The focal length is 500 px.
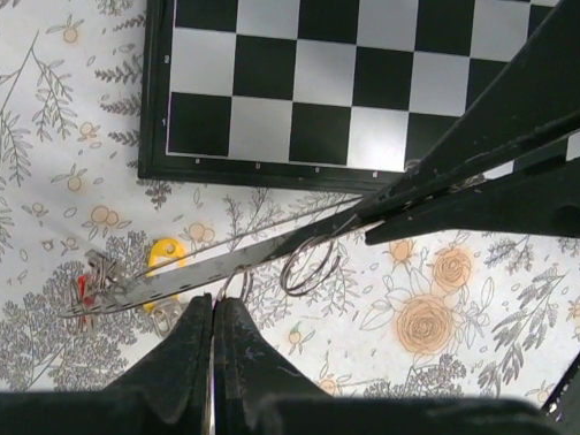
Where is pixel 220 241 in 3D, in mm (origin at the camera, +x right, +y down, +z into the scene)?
(-45, 15, 310)

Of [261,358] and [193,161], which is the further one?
[193,161]

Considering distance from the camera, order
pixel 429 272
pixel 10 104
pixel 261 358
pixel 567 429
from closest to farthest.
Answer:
pixel 261 358
pixel 10 104
pixel 429 272
pixel 567 429

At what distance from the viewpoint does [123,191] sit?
0.296 meters

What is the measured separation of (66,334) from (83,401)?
294 mm

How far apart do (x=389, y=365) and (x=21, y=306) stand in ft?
0.791

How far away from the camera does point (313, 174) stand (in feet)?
0.987

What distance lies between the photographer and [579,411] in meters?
0.368

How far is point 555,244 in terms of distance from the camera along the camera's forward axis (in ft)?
1.182

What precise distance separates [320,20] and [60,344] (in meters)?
0.251

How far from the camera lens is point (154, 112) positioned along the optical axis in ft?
0.915

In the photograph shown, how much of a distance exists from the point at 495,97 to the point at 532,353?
0.976 ft

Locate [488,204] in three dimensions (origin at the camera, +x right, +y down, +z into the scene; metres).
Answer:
(0.048, -0.003, 0.128)

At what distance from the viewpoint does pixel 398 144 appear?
31.2cm

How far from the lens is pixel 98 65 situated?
29.1 cm

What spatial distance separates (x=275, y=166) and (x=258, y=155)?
12 mm

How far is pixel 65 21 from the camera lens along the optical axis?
0.937 ft

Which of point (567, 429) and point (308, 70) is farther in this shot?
point (567, 429)

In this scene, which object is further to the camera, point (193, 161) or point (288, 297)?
point (288, 297)

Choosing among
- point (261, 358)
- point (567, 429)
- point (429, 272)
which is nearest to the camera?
point (261, 358)

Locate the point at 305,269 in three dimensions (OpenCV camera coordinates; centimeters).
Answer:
(0.9, 3.4, 32.2)

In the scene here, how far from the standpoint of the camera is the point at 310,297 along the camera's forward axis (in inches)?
12.74
